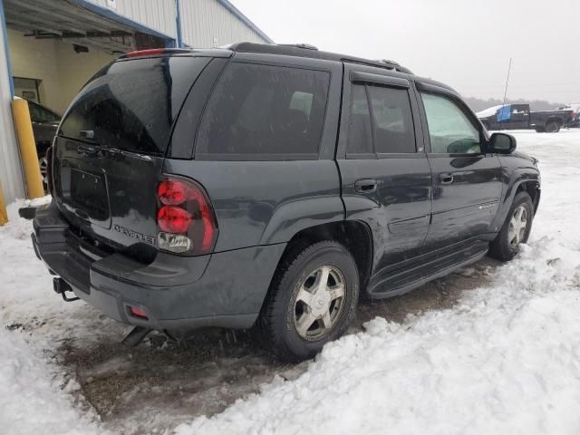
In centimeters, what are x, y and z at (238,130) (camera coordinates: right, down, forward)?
(-27, -45, 222)

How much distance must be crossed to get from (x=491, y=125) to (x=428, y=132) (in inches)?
951

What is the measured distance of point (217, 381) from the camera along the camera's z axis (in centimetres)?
251

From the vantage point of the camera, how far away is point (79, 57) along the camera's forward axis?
15.8 metres

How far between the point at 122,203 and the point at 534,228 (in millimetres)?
5358

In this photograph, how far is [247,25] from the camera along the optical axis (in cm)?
1672

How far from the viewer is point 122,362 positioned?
2.67 meters

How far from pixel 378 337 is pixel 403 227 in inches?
31.4

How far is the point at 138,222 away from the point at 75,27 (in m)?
12.4

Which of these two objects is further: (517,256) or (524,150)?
(524,150)

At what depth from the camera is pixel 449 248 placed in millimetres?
3717

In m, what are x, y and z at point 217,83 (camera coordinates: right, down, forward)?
(-0.37, -0.68, 2.18)

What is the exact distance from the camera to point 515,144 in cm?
380

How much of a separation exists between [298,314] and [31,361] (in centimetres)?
165

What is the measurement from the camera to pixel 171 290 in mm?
2035

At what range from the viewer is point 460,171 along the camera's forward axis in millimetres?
3541

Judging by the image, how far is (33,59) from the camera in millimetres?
14273

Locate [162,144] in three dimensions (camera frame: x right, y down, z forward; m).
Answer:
(-0.62, -0.35, 2.07)

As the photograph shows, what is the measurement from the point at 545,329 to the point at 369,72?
2084mm

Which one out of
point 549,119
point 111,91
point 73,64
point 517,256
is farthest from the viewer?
point 549,119

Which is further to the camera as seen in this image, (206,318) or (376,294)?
(376,294)

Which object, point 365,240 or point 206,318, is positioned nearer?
point 206,318

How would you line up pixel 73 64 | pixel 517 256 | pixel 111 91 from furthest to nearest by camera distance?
pixel 73 64
pixel 517 256
pixel 111 91
